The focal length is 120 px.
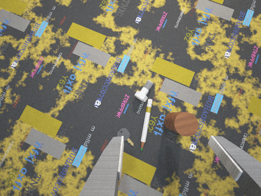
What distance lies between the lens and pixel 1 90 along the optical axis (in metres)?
0.29

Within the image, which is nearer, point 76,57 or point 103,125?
point 103,125

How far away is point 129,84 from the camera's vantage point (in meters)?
0.28

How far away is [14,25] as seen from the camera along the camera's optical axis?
31.4cm

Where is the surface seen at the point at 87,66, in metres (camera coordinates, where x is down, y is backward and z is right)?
(-0.078, -0.294, -0.107)

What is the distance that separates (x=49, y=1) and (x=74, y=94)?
26.8 centimetres

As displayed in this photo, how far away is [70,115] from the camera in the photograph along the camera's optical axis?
0.28m

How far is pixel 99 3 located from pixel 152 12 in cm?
14.4

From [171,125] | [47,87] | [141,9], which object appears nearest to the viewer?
[171,125]

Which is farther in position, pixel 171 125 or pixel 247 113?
pixel 247 113

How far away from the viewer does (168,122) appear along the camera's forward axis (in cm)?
23.7

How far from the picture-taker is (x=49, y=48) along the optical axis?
30.3cm

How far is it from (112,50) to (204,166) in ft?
1.12

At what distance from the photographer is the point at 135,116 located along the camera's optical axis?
0.903ft

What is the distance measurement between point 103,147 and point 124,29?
295 millimetres

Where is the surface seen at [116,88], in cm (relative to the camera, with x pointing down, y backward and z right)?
(-2.3, -28.5, -3.4)

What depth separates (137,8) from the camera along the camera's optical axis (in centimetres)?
31.1
